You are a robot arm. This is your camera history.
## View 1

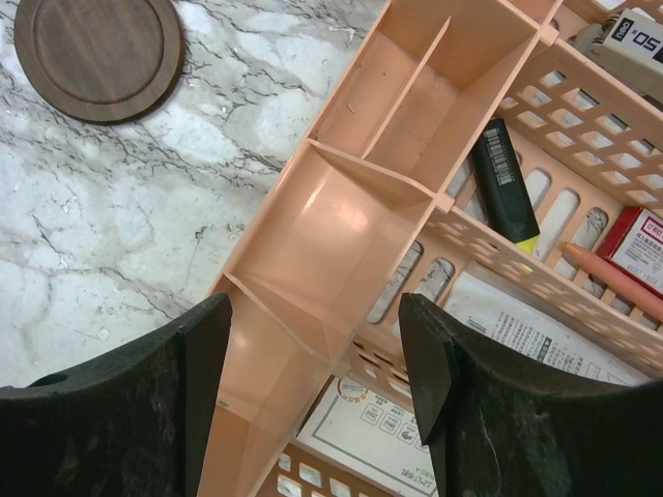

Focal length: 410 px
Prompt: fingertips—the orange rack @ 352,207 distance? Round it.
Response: Approximately 9 cm

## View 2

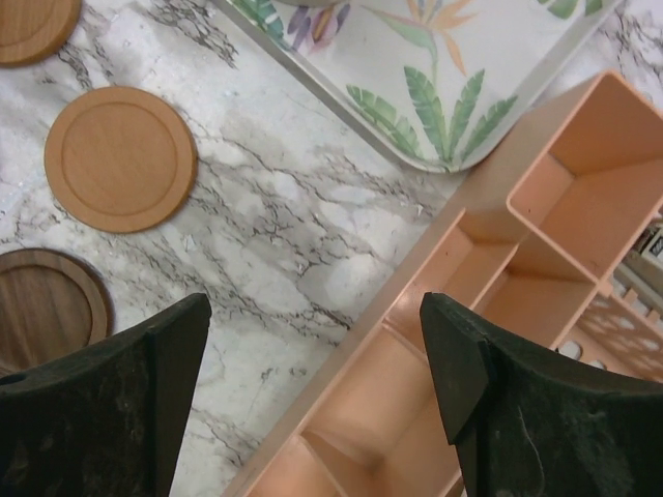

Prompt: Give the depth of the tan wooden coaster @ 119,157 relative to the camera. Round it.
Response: Approximately 25 cm

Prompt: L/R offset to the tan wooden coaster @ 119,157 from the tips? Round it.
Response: 12 cm left

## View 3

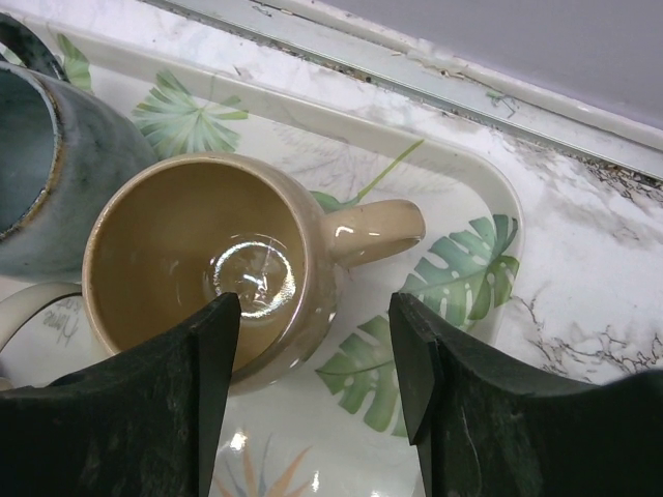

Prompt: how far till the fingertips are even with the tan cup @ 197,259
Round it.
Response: Approximately 4 cm

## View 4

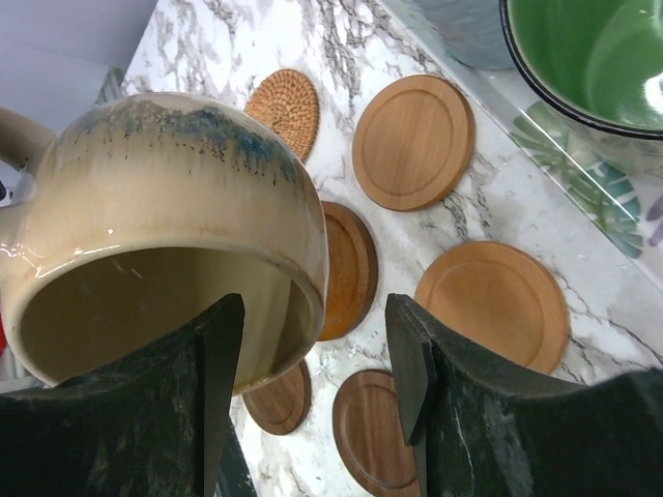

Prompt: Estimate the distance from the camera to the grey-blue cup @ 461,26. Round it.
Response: Approximately 19 cm

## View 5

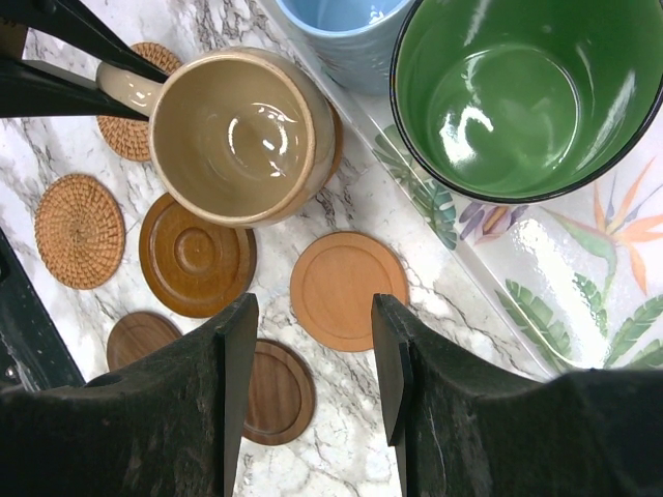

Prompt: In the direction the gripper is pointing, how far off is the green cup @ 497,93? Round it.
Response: Approximately 15 cm

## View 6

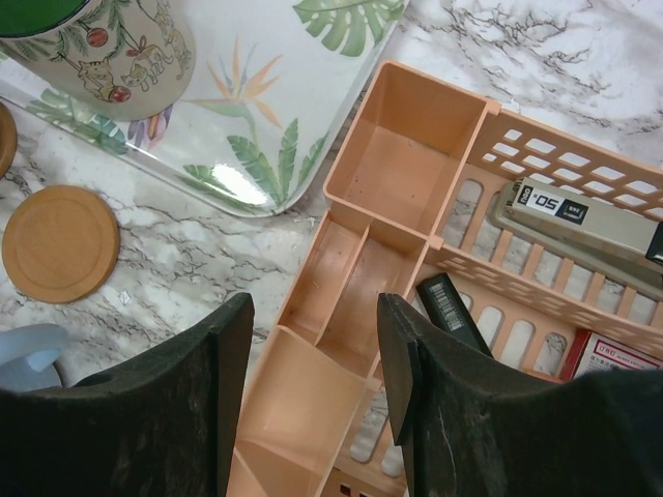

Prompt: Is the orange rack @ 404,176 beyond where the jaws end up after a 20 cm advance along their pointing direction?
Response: Nope

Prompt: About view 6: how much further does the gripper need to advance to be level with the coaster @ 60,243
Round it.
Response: Approximately 12 cm

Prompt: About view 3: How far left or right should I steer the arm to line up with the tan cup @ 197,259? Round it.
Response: 6 cm left

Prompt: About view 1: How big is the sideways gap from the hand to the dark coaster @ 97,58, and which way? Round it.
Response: 12 cm left

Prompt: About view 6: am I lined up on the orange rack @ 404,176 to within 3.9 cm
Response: Nope

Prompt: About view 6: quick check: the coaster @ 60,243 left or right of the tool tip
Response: Left

